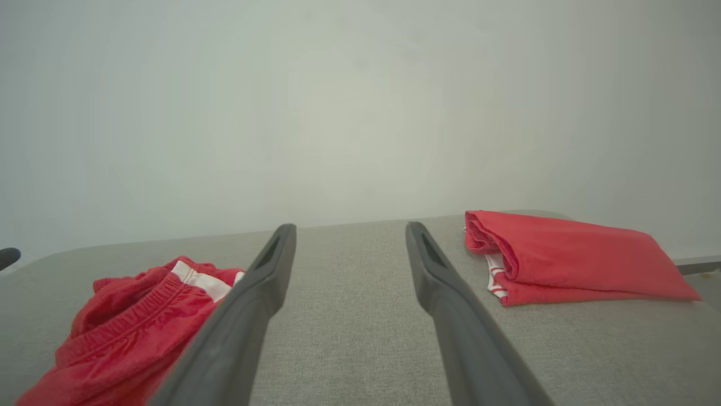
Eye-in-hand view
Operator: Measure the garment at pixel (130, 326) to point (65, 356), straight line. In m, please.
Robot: 0.04 m
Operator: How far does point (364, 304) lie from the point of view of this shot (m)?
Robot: 0.28 m
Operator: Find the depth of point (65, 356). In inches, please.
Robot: 7 in
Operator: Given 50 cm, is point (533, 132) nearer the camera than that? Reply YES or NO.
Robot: NO
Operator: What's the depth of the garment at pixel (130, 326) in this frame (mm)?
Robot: 198 mm
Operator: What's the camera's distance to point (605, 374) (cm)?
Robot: 20 cm
